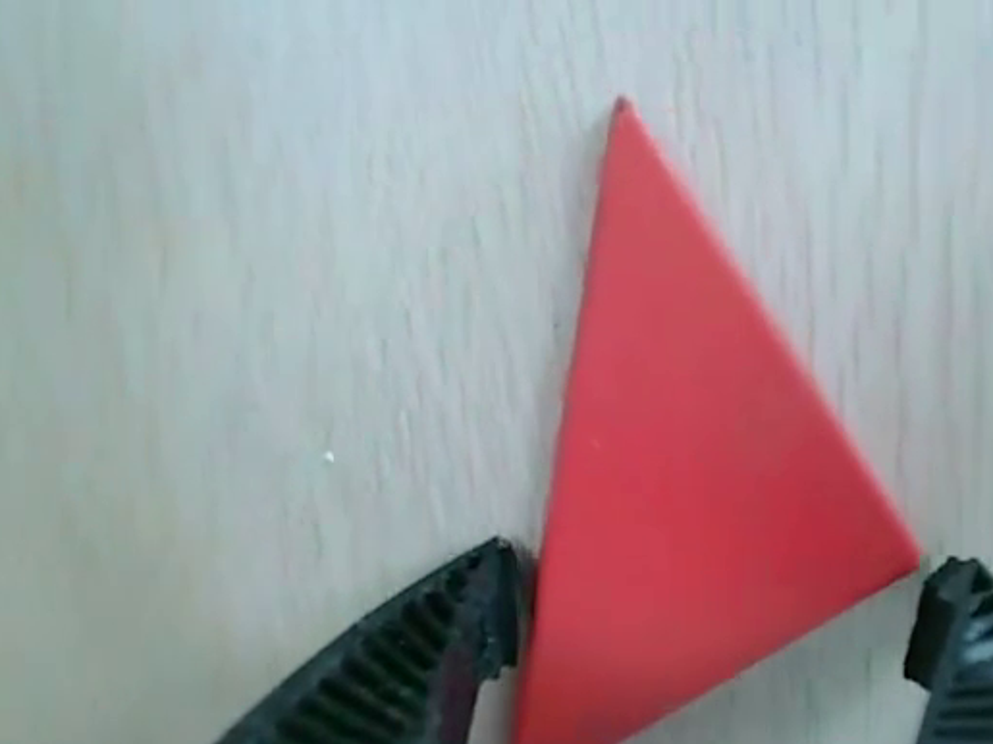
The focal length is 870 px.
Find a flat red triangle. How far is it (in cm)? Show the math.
Location: (706, 484)
Edges: (557, 450), (890, 503)
Apparent size = sqrt((890 - 557)**2 + (503 - 450)**2) = 337 px
Actual size ~ 4.6 cm
Depth = focal length * actual size / apparent size = 870 * 4.6 / 337 = 11.9 cm
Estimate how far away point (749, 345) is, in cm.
10.9
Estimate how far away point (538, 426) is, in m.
0.115
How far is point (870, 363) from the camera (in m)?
0.114
